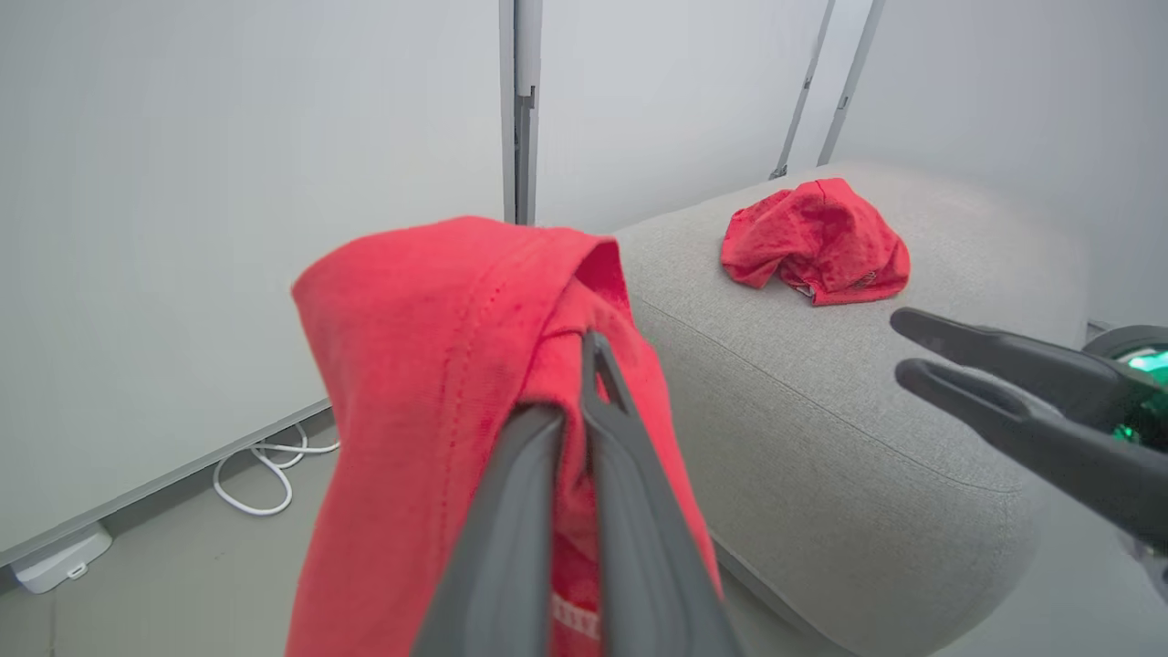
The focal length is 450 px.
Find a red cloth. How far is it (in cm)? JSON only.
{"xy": [813, 234], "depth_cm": 46.7}
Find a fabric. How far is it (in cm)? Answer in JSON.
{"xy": [870, 507], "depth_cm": 35.6}
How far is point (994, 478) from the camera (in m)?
0.331
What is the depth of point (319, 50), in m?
0.493
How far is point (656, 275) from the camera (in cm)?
53.7
